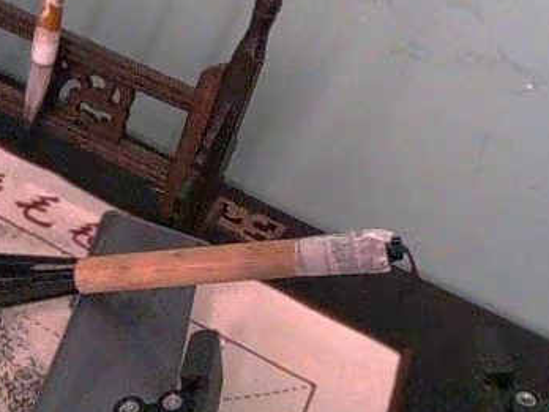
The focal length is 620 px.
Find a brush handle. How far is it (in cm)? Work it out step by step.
Position in the image: (363, 250)
Edges: (74, 273), (387, 250)
Apparent size = √((387 - 74)² + (273 - 250)²) = 314 px
Physical size ≈ 11.1 cm
Distance = focal length · physical size / apparent size = 620 · 11.1 / 314 = 21.9 cm
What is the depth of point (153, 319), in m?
0.233
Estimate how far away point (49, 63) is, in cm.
31.5
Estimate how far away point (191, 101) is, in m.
0.314
